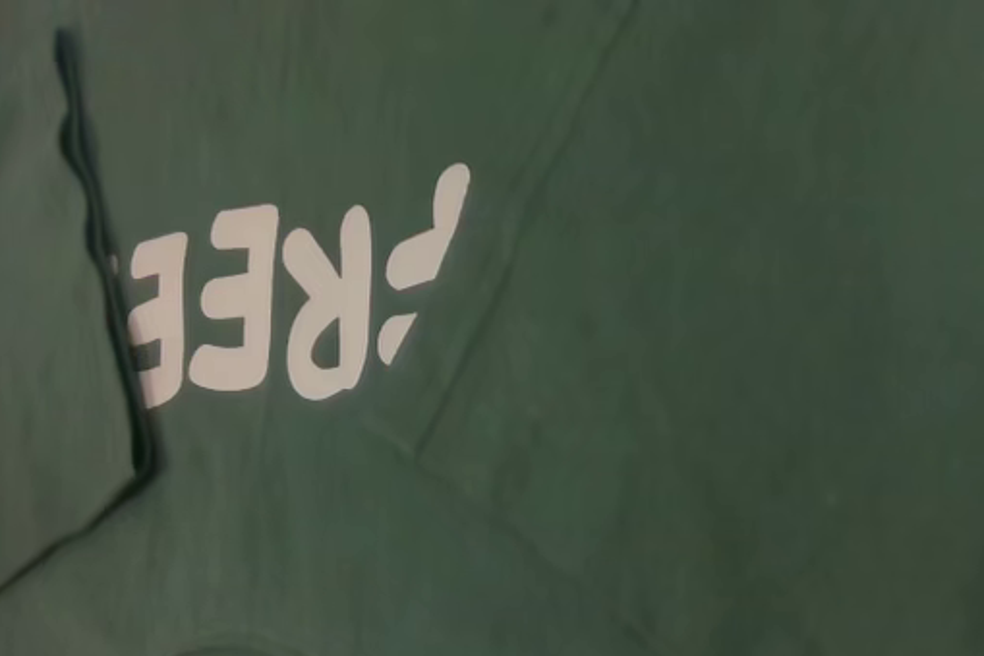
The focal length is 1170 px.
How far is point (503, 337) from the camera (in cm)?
27.5
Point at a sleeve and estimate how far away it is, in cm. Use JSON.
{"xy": [66, 444], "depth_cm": 38.5}
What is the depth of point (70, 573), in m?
0.374
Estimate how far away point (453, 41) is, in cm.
29.7
